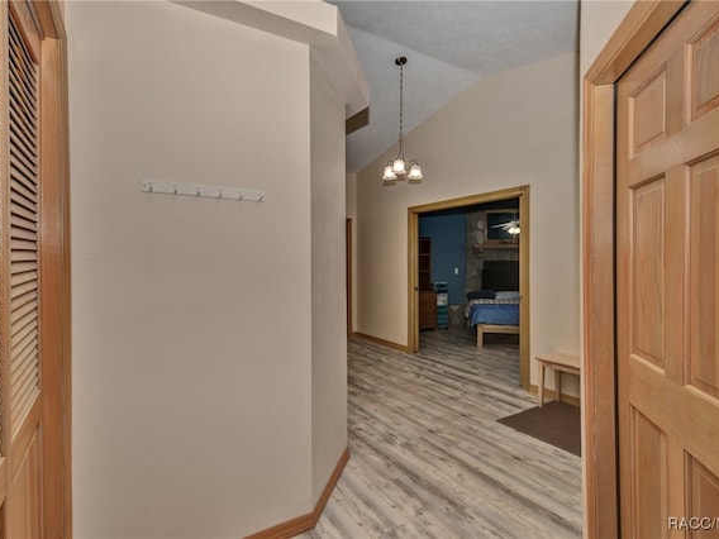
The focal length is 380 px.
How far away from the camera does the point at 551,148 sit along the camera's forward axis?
3.61 metres

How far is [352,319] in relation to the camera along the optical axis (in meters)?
6.53

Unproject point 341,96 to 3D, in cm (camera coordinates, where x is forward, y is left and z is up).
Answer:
(246, 12, 111)

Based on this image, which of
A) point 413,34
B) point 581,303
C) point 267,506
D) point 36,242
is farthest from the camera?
point 413,34

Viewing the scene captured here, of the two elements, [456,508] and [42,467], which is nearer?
[42,467]

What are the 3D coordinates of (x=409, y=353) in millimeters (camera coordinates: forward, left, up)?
(5368, -700, -1181)

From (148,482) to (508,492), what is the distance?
1.87 metres

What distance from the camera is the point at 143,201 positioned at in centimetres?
153

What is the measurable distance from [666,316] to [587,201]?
1.74ft

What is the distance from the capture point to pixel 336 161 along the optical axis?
7.80ft

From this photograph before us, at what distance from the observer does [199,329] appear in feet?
5.40

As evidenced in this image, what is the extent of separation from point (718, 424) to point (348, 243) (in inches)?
225

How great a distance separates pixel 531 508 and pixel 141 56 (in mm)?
2834

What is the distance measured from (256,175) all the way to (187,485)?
4.57ft

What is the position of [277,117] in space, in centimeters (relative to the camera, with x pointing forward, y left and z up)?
(182, 39, 73)

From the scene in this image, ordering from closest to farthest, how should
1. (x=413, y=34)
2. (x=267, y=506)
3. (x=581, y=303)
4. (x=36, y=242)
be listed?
(x=36, y=242) → (x=581, y=303) → (x=267, y=506) → (x=413, y=34)

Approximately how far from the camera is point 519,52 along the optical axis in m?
3.54

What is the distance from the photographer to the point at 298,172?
73.8 inches

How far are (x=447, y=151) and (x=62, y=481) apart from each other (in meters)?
4.51

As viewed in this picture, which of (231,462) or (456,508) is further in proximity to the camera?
(456,508)

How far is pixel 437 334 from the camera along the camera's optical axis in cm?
679

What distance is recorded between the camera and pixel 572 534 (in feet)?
6.07

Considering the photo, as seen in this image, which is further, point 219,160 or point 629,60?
point 219,160
